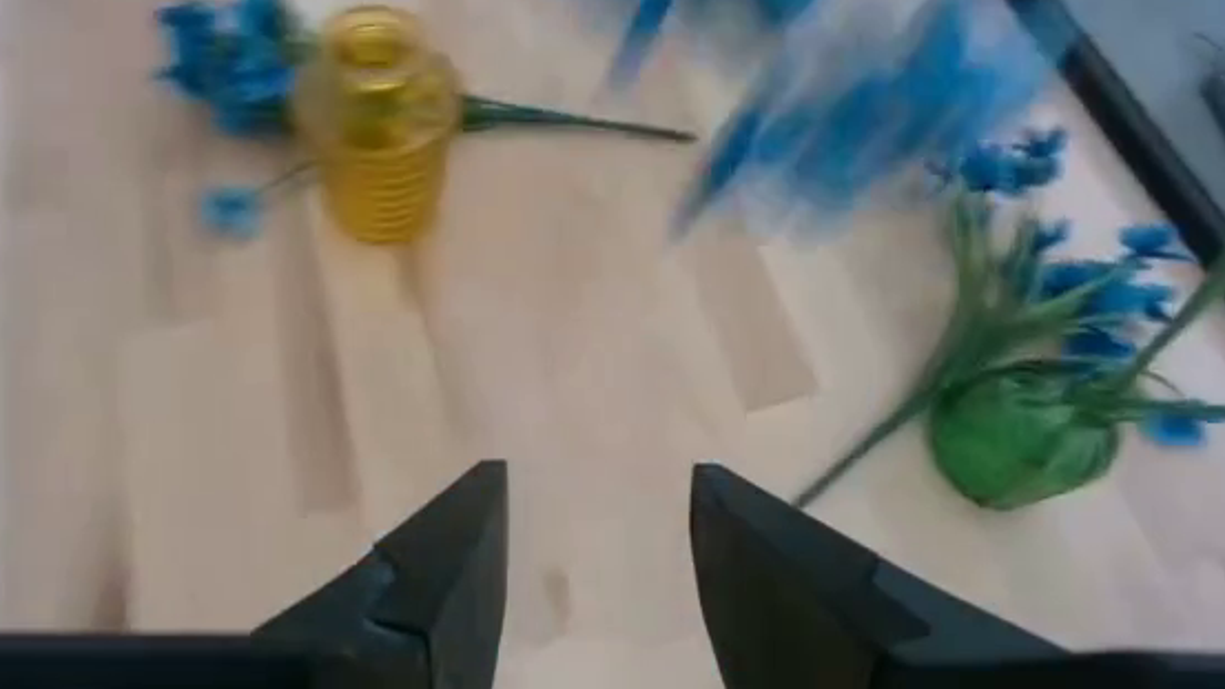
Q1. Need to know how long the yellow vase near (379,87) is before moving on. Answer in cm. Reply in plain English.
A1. The longest measurement of the yellow vase near (379,87) is around 10.4 centimeters.

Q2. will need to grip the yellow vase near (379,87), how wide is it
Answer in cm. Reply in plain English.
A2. The span of the yellow vase near (379,87) from edge to edge is 6.6 centimeters.

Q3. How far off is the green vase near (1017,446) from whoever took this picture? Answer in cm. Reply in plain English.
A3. The green vase near (1017,446) is at a depth of 32.3 centimeters.

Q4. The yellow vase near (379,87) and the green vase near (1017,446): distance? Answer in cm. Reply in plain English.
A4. The direct distance between the yellow vase near (379,87) and the green vase near (1017,446) works out to 32.0 centimeters.

